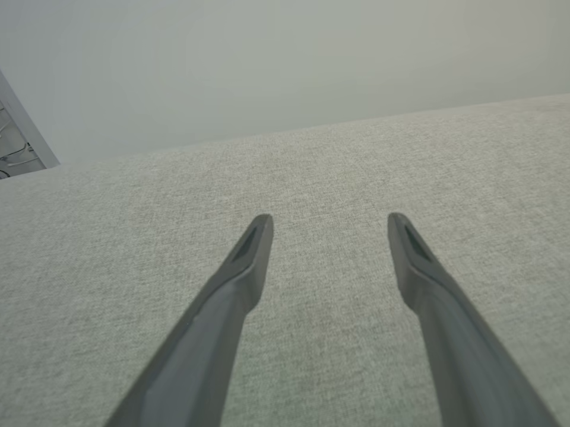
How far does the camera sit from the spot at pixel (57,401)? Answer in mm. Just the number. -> 117
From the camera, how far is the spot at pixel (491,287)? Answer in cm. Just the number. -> 12.1
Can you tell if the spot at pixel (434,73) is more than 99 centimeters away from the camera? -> no
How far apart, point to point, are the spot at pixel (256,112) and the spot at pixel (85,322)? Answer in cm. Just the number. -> 44.8
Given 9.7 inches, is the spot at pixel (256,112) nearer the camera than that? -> no
